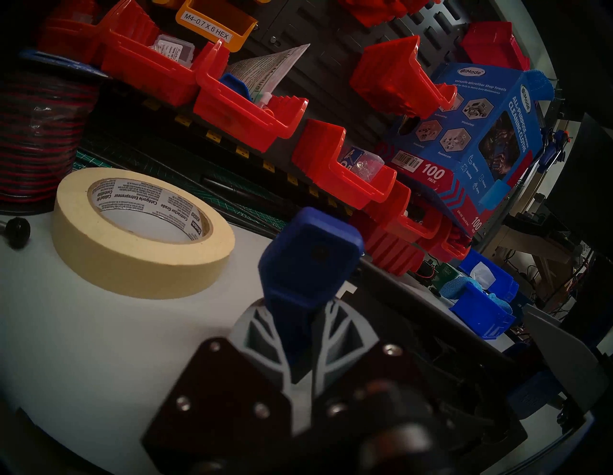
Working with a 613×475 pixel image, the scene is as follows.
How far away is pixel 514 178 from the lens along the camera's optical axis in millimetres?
360

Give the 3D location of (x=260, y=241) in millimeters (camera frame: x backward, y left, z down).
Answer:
(-255, 50, 3)

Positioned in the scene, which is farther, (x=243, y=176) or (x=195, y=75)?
(x=243, y=176)

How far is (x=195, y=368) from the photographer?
0.217 feet

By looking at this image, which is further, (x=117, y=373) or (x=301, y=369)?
(x=301, y=369)

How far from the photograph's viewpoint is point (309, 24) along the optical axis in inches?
12.78

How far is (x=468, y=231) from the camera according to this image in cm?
39.2

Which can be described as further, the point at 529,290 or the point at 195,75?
the point at 529,290

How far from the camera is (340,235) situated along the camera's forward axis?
0.09 metres

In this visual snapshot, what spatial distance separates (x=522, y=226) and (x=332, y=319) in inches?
38.49

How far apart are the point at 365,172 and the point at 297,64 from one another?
0.22 m

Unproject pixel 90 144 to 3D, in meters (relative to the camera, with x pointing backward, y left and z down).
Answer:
(-0.201, 0.227, -0.099)

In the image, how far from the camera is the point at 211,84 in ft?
0.61

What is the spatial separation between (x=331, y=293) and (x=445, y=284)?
547 mm

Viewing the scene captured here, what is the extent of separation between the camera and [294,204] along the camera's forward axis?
527 millimetres

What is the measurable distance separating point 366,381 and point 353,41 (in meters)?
0.49

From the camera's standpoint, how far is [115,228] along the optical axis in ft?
0.34

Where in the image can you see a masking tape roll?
(139,232)
